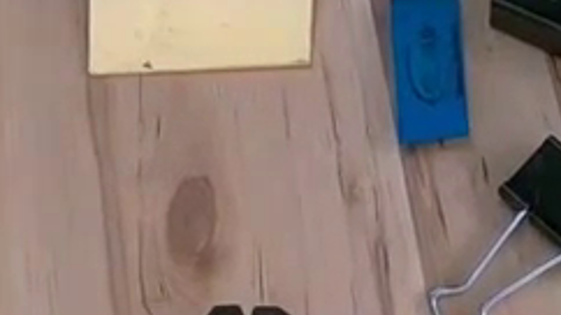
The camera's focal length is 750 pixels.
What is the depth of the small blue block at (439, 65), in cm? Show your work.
True span ≈ 1.8 cm
Edges: (396, 68), (463, 64)
Span in the image = √((463 - 396)² + (68 - 64)²) = 67 px
Depth = focal length · true span / span in the image = 750 · 1.8 / 67 = 20.1 cm
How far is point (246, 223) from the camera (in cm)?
22.8
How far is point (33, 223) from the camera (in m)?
0.254
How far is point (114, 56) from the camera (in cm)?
25.7
